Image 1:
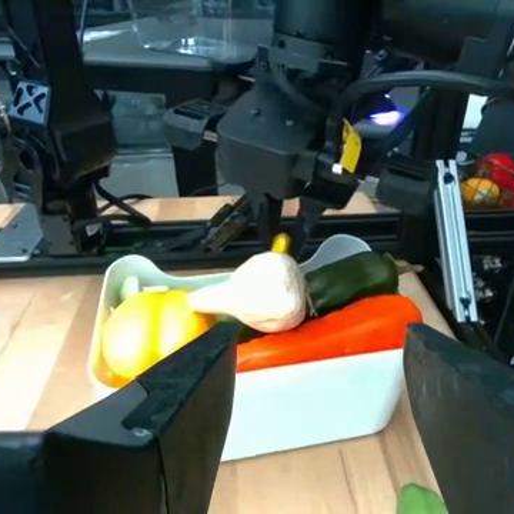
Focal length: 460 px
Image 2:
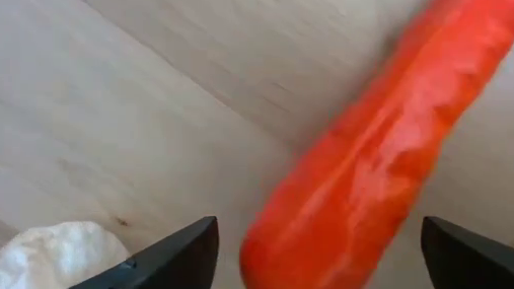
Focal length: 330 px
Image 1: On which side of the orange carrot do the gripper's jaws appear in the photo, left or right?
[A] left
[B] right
A
